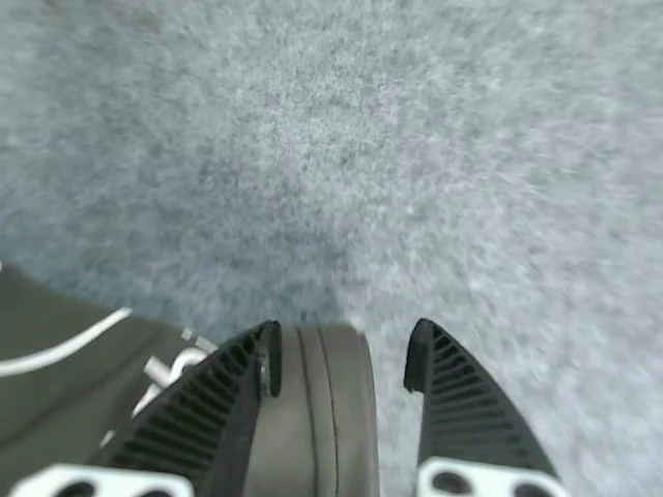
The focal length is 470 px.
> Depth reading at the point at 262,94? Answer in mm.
166 mm
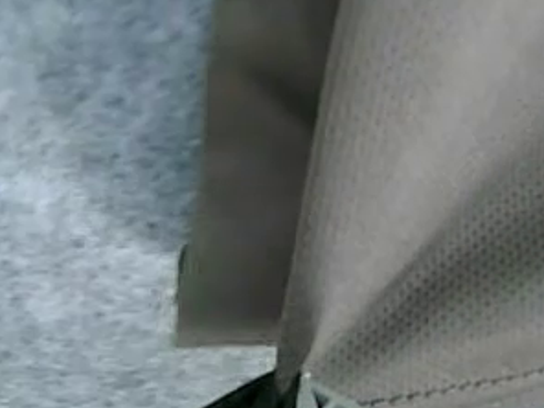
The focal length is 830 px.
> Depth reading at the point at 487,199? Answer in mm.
165 mm
